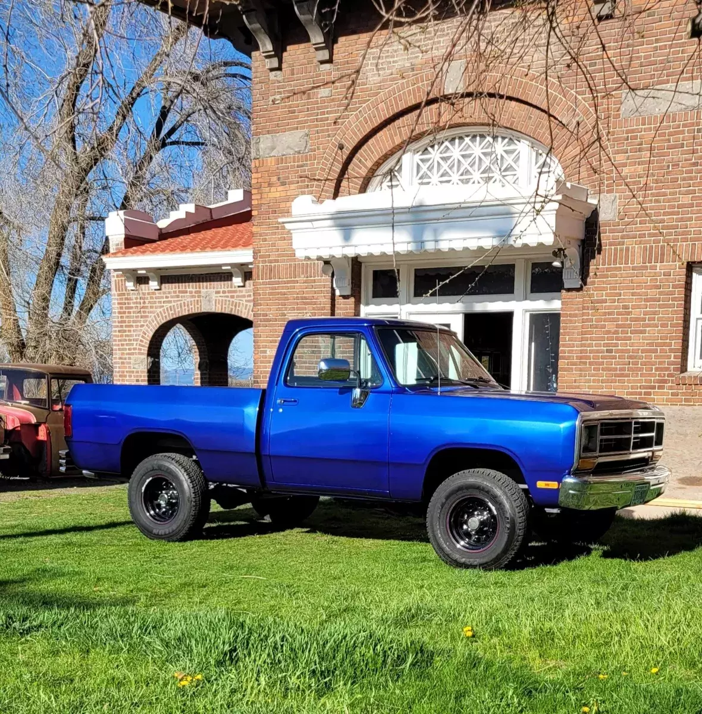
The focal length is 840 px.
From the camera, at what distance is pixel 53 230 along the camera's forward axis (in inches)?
835

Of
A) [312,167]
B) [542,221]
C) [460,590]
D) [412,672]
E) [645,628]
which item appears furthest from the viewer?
[312,167]

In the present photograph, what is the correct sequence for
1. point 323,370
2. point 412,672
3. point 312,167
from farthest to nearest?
point 312,167 → point 323,370 → point 412,672

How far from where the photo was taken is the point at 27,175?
65.1 ft

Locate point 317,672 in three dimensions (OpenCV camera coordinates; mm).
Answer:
(-157, 1496, 3965)

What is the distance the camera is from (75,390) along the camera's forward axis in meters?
8.46

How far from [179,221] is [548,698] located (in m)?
15.7

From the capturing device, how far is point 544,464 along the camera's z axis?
20.4 feet

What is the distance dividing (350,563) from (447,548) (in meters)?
0.82

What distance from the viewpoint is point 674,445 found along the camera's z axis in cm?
1031

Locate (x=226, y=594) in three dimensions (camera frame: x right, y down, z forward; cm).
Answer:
(-84, 162, 570)

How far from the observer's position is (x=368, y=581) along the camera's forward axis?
6.11m

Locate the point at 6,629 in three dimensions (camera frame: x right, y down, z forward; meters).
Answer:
(-1.94, 1.53, 4.70)

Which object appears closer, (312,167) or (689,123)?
(689,123)

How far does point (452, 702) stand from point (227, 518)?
6047mm

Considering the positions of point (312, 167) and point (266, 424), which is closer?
point (266, 424)

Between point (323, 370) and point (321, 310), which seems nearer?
point (323, 370)

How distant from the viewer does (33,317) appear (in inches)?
854

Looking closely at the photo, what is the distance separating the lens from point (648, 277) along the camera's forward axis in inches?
424

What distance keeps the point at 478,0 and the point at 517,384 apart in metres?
8.19

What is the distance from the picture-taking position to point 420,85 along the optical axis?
39.4ft

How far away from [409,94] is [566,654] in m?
9.43

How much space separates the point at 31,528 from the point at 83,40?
16.5 ft
